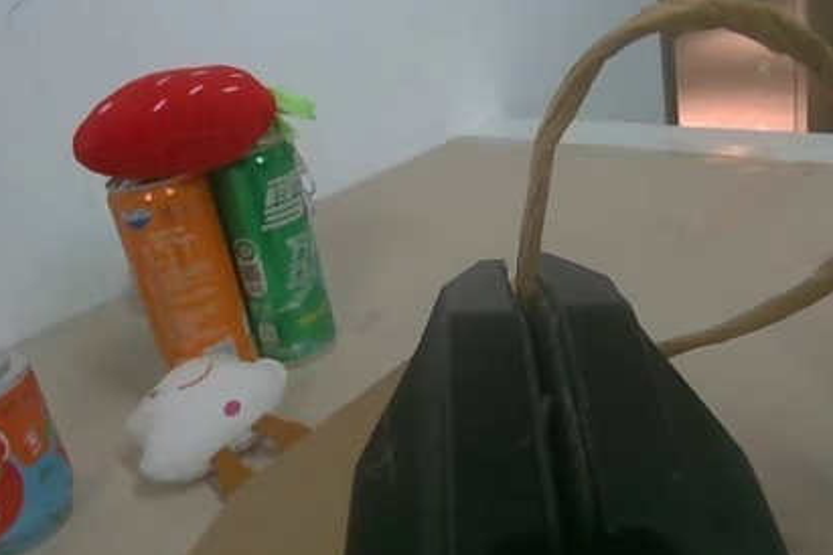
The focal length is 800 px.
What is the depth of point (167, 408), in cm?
42.1
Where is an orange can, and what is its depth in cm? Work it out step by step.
Position in the image: (177, 268)
Opposite edges: (136, 283), (229, 255)
Span in the image = √((229 - 136)² + (283 - 255)²) = 97 px
True span ≈ 5.6 cm
Distance from the camera = focal length · true span / span in the image = 800 · 5.6 / 97 = 46.2 cm
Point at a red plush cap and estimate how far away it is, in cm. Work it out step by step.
Position in the image: (173, 118)
Opposite edges: (73, 137), (278, 109)
Span in the image = √((278 - 73)² + (137 - 109)²) = 207 px
True span ≈ 11.3 cm
Distance from the camera = focal length · true span / span in the image = 800 · 11.3 / 207 = 43.7 cm
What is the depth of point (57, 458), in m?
0.407
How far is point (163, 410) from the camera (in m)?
0.421
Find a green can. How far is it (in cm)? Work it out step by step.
Position in the image: (276, 248)
Opposite edges: (233, 261), (315, 239)
Span in the image = √((315 - 233)² + (261 - 239)²) = 85 px
True span ≈ 5.4 cm
Distance from the camera = focal length · true span / span in the image = 800 · 5.4 / 85 = 50.8 cm
